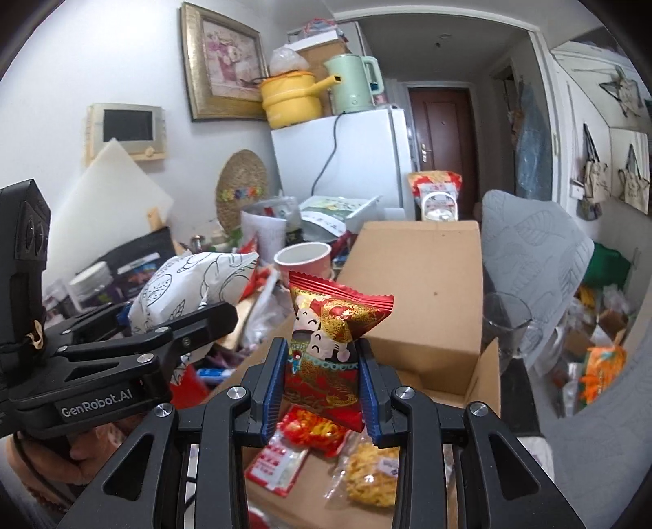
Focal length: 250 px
quick q: the spot at x=240, y=124 under 0.45 m from the cam? Reply YES or NO.
Answer: NO
Is the spot at x=385, y=344 further away from the camera than the spot at x=219, y=237? Reply YES or NO.
Answer: NO
Report the depth value at the spot at x=367, y=266. Answer in m.
Answer: I'd say 0.402 m.
Of the spot at x=170, y=105 and the spot at x=168, y=237, which lies nearer to the camera?
Answer: Looks like the spot at x=168, y=237.
how about the spot at x=308, y=220, is it farther than 0.4 m from the camera
Reply YES or NO.
Answer: YES
